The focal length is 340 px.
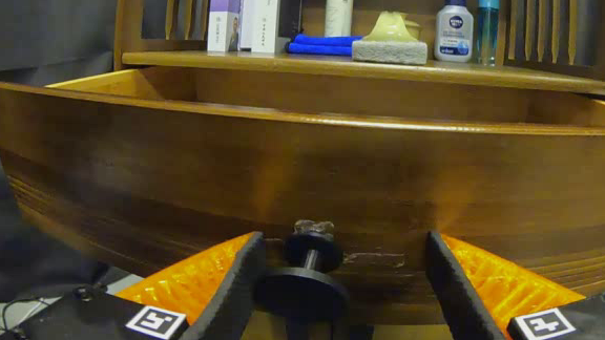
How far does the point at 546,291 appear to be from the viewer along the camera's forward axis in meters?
0.084

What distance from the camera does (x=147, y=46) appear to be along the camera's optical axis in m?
0.387

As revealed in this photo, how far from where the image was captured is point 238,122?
0.134 m

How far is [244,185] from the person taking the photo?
0.148 metres

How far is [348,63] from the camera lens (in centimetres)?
28.7

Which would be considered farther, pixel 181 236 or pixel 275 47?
pixel 275 47

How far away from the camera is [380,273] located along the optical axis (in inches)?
6.15

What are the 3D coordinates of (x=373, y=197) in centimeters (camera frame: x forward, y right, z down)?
(13.8, 2.8, 1.3)

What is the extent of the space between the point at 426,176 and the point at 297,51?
1.268ft

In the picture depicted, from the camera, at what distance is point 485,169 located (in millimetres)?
123

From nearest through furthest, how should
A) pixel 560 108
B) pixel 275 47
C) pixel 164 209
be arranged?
pixel 164 209
pixel 560 108
pixel 275 47

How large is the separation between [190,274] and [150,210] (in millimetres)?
67

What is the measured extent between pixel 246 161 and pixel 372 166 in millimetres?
51

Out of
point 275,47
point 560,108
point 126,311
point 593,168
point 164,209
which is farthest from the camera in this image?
point 275,47

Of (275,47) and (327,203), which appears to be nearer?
(327,203)

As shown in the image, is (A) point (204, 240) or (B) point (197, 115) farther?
(A) point (204, 240)

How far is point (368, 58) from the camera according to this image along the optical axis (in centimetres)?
30.0

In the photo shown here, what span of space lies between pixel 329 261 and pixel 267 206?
3.9 cm

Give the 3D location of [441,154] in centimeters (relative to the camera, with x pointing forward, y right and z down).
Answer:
(12.3, 5.2, -0.5)

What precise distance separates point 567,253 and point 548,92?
0.918 feet

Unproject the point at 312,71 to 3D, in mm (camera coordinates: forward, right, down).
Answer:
(296, 8, -100)

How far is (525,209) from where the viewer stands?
0.419 ft

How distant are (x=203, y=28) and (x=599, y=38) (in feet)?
1.789
